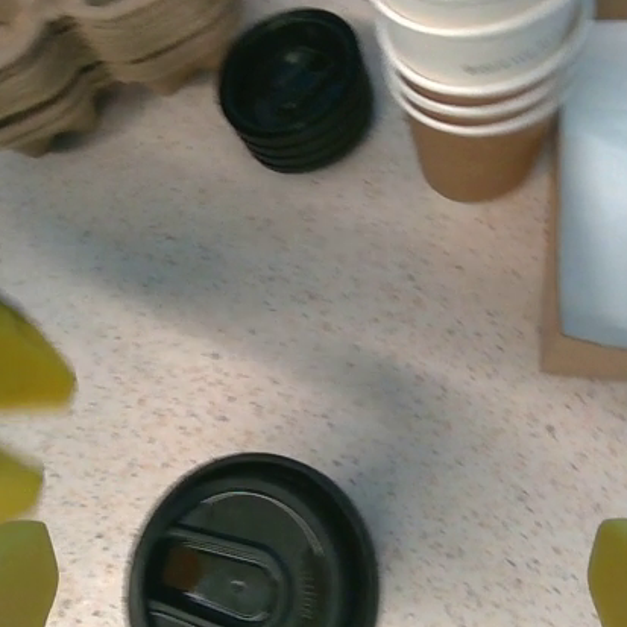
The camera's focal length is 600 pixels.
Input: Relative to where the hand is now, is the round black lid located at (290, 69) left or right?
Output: left
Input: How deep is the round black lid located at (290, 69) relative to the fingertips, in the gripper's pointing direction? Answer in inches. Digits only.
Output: 13.1
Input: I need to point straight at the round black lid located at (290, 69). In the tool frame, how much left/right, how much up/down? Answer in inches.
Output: left: 0.6 / up: 2.1
